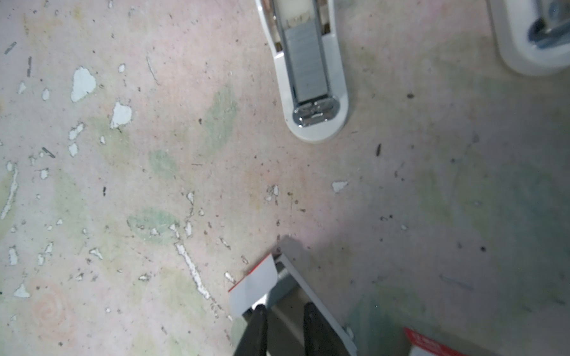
(1) Which object has the greater depth, the open red-and-white cardboard box at (252, 287) or the spot at (88, 336)?
Solution: spot at (88, 336)
(2) Which one is farther, camera-wise: the spot at (111, 353) or the spot at (460, 178)?
Solution: spot at (111, 353)
(3) which is deeper the spot at (73, 159) or the spot at (269, 79)
Solution: spot at (73, 159)
(4) How far from the camera would you say the spot at (327, 243) is in cm? Digits only.
Solution: 9.7
